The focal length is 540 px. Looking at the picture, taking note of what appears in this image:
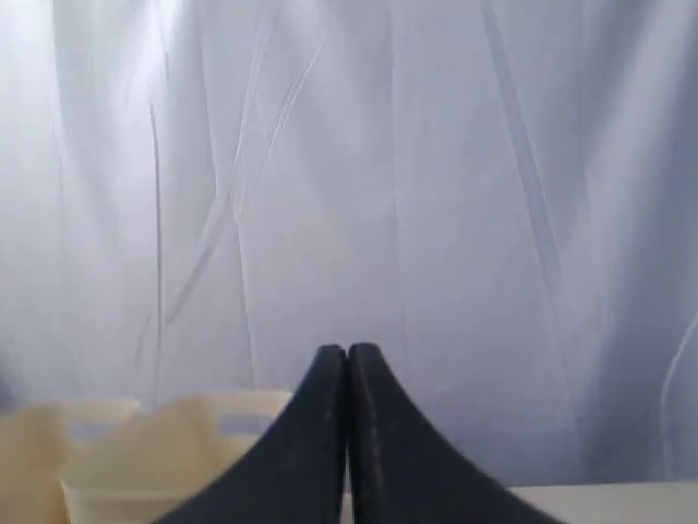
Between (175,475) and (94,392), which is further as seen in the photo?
(94,392)

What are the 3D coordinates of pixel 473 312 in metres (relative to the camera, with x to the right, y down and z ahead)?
(0.179, 0.104, 0.768)

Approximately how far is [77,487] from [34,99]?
661 mm

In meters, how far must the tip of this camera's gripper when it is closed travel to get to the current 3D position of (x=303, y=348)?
0.713

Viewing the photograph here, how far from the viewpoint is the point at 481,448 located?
77.8cm

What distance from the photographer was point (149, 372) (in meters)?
0.863

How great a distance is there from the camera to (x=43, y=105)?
2.819ft

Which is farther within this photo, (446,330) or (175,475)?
(446,330)

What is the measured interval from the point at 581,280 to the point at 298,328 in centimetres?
41.0

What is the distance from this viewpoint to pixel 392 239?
2.561 feet

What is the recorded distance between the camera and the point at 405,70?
2.482 feet

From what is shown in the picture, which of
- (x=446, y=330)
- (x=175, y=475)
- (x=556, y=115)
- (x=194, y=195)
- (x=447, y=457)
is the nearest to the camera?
(x=447, y=457)

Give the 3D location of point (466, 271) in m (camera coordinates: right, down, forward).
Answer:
(0.168, 0.045, 0.765)

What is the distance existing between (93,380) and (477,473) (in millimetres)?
942

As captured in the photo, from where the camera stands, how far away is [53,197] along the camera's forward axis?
869 millimetres

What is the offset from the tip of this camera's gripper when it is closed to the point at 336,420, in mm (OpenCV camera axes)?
(-1, -3, -34)

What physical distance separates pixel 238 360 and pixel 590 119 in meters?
0.614

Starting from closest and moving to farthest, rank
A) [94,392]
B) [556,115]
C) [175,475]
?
[175,475] < [556,115] < [94,392]

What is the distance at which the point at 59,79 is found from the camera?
851 millimetres

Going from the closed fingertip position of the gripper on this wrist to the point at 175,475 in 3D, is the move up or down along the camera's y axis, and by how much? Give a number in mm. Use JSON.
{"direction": "down", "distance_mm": 236}

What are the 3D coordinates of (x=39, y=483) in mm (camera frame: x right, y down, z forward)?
(-268, 211, 470)

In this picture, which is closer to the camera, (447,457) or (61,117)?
(447,457)

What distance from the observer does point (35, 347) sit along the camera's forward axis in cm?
89.8

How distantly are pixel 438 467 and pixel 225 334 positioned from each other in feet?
2.631

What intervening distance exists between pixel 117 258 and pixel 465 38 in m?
0.619

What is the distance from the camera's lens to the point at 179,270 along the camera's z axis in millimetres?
841

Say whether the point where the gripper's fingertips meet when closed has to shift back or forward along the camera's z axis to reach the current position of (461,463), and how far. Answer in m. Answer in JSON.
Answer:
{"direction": "back", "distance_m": 0.048}
